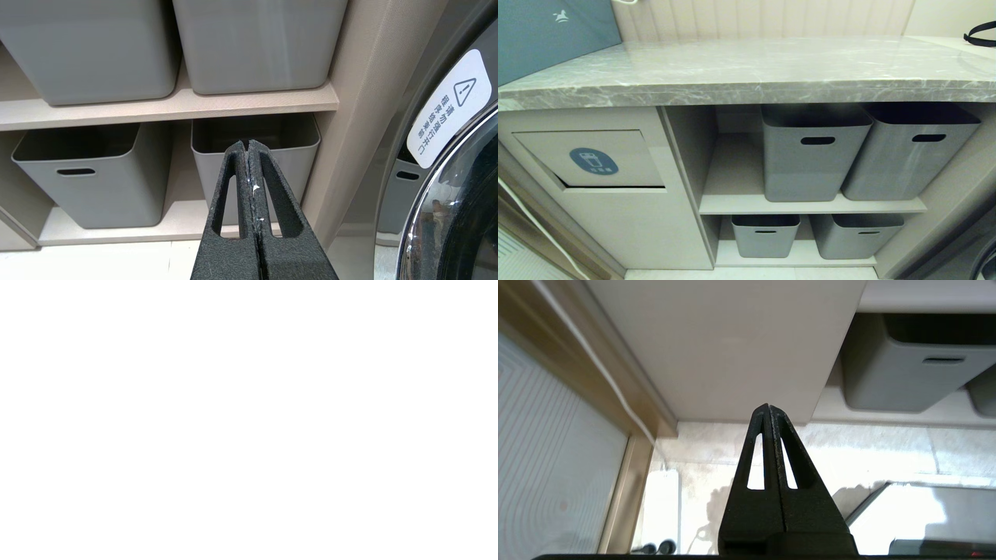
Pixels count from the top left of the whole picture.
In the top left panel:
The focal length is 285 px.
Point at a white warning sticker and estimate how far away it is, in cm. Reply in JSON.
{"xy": [449, 108], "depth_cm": 22.1}
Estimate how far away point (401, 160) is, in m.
0.290
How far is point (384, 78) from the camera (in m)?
0.356
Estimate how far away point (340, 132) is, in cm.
45.3
